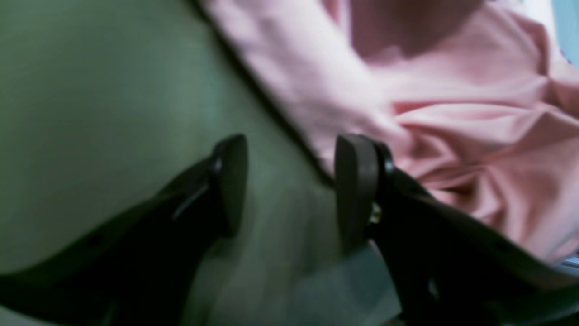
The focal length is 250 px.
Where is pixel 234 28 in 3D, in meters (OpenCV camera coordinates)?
(-0.029, -0.067, 0.120)

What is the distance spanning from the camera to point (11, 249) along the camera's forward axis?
8.1 cm

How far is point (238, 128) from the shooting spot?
0.424ft

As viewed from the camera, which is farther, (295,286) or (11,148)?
(295,286)

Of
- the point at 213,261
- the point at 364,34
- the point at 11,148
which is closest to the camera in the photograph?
the point at 11,148

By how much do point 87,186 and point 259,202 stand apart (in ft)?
0.249

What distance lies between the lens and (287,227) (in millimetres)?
144

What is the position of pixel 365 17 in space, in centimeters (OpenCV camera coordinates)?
(5.1, -10.6, 17.5)

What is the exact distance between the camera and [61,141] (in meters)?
0.088

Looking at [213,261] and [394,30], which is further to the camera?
[394,30]

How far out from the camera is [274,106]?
13.9 centimetres

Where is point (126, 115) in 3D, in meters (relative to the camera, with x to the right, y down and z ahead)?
(-0.068, -0.020, 0.099)

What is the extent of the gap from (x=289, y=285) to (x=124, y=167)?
0.106 metres

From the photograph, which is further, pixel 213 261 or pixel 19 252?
pixel 213 261

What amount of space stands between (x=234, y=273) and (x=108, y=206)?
0.224ft

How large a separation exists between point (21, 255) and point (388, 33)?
0.766 ft

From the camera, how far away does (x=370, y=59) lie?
0.178 metres

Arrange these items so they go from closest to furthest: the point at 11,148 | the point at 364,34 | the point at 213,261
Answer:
the point at 11,148 < the point at 213,261 < the point at 364,34

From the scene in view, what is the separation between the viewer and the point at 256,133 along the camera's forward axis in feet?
0.447

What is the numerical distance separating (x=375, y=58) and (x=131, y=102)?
15.7cm

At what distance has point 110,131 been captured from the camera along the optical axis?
96 mm

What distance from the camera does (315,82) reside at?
132mm

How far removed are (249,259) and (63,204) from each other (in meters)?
0.084
